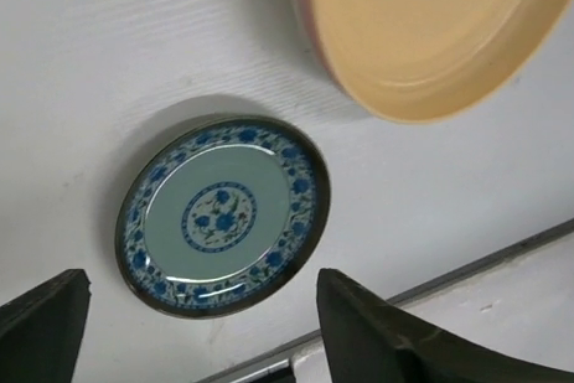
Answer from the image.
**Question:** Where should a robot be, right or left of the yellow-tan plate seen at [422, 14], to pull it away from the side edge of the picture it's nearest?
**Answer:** Left.

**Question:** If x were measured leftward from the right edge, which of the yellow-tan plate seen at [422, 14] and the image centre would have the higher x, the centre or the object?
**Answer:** The centre.

